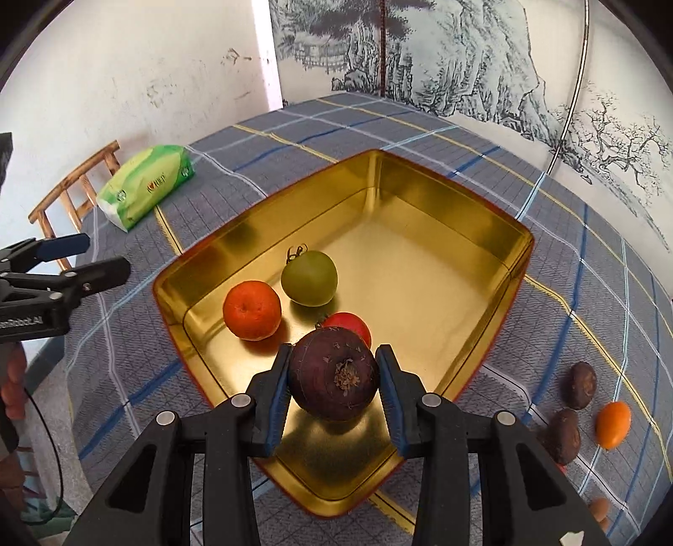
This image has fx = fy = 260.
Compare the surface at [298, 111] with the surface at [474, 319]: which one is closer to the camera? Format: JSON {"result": "surface at [474, 319]"}
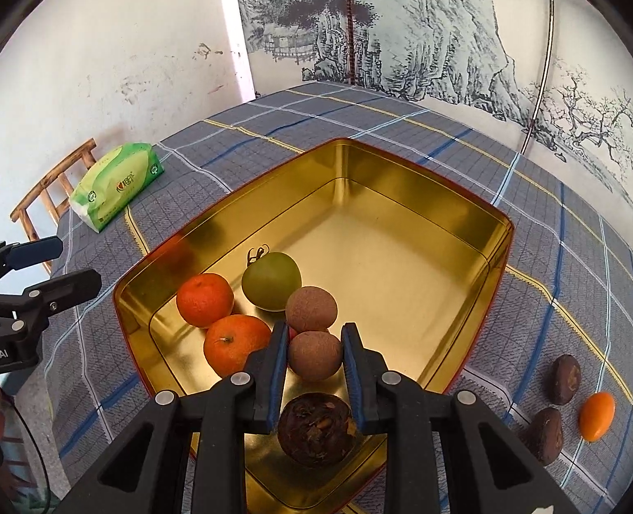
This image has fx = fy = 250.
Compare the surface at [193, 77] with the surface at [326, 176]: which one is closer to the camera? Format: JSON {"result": "surface at [326, 176]"}
